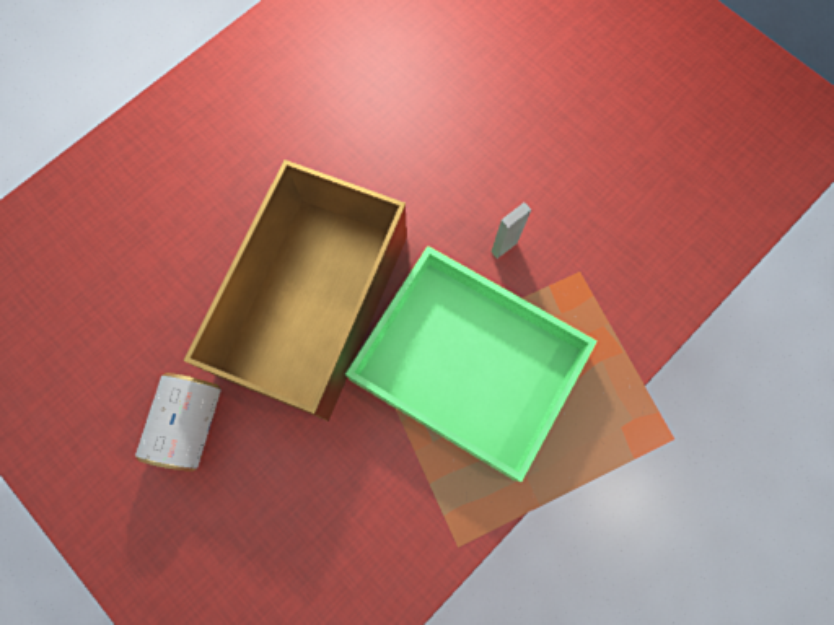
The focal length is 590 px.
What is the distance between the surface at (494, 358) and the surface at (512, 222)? 0.19 m.
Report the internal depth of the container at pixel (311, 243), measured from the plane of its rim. 0.11 m.
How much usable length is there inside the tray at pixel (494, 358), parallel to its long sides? 0.24 m.
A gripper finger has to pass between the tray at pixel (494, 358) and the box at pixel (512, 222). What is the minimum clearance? 0.05 m.
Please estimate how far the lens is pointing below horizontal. 75°.
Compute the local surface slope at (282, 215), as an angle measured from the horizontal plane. 90°.
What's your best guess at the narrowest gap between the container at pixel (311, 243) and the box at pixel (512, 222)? 0.12 m.
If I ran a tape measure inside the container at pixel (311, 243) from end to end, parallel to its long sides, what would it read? 0.27 m.
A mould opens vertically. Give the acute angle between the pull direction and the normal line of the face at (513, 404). 0°.
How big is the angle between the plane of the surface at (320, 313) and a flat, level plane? 0°.
